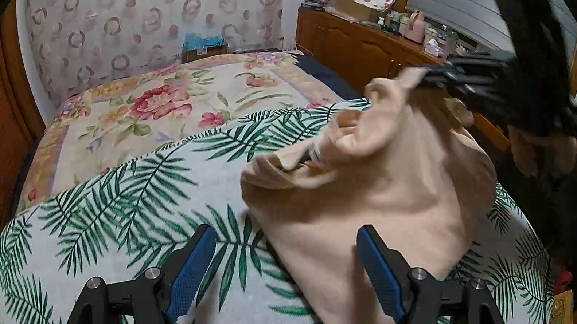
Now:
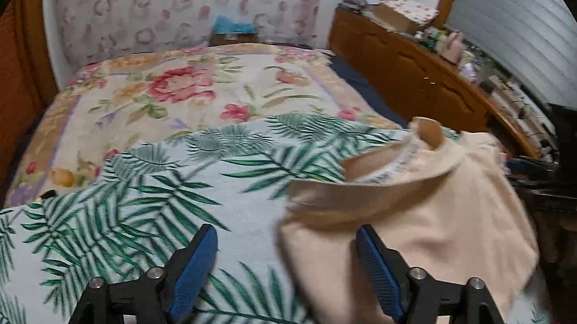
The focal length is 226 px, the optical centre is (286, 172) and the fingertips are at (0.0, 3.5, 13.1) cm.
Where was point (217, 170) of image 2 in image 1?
[190, 148]
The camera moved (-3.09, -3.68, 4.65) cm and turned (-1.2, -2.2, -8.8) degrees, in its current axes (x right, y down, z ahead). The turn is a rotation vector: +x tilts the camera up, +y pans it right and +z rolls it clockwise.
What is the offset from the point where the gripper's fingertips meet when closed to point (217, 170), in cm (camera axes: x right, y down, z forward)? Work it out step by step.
In image 1: (190, 148)
Lens distortion: too large to triangulate
Estimated depth ≈ 14.8 cm
Right of the camera = (x − centre x) × depth ÷ focal length = (217 − 286) × 14.8 ÷ 226 = -4.5 cm
Down from the camera = (y − centre y) × depth ÷ focal length = (170 − 172) × 14.8 ÷ 226 = -0.1 cm
Offset = (right, down, depth) − fingertips = (-4.5, -0.1, 14.8) − (0.0, 3.5, 13.1) = (-4.5, -3.6, 1.7) cm
Between the fingers? no
